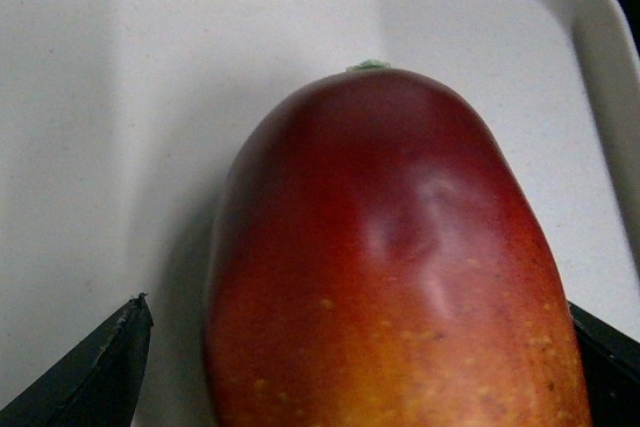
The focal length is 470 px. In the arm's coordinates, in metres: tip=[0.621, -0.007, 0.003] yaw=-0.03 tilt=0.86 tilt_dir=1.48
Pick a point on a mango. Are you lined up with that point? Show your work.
Mango: at (389, 280)
Going straight down, the gripper lands at: (335, 303)
Error right in the image ≈ 0.001 m
Error up in the image ≈ -0.002 m
Image right, in the arm's axes = (cos(yaw), sin(yaw)) = (cos(-0.03), sin(-0.03)) = (1.000, -0.030)
Image up, in the arm's axes = (-sin(yaw), cos(yaw)) = (0.030, 1.000)
Move = error right × image right + error up × image up = 0.001 × (1.000, -0.030) + (-0.002) × (0.030, 1.000) = (0.001, -0.002) m
New position = tip + move = (0.621, -0.007) + (0.001, -0.002) = (0.622, -0.009) m
Length of the move = √(0.001² + (-0.002)²) = 0.002 m
Lined up (within 0.02 m)? 0.002 < 0.02, so yes
